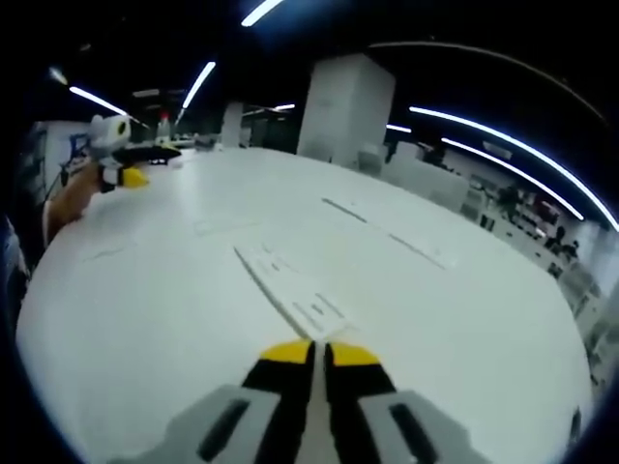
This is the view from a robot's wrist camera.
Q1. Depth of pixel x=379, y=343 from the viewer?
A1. 0.131 m

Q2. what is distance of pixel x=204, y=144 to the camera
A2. 1.094 m

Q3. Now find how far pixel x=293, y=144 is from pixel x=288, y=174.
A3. 4.152 m

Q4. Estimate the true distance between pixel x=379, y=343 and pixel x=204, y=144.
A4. 1.456 m

